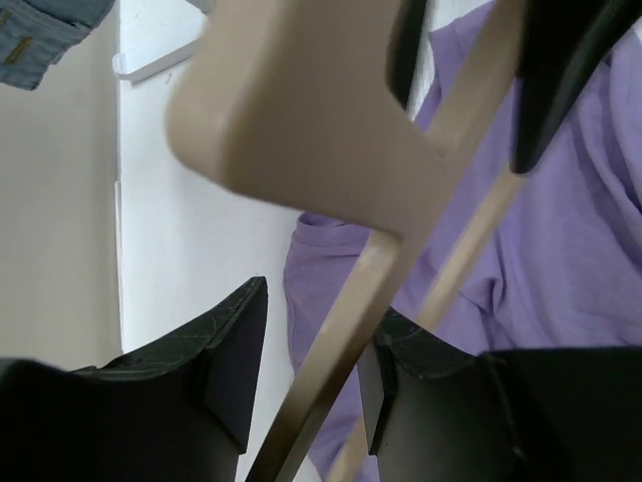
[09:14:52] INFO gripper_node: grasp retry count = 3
### Find the distance between the spot at (592, 231) and pixel (520, 447). Report lengths in cm.
~28.6 cm

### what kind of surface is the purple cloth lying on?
it's lying on a plain white surface.

### From where this photo was taken, how far away is the spot at (592, 231) (cm)?
It's roughly 26.2 cm from the lens.

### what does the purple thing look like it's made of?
soft fabric

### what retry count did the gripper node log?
the gripper node logged a grasp retry count of 3.

### Camera-to-pixel (361, 280) range (cm)?
It's about 8.0 cm away.

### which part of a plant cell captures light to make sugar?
the chloroplast

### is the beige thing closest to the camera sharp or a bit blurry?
a bit blurry

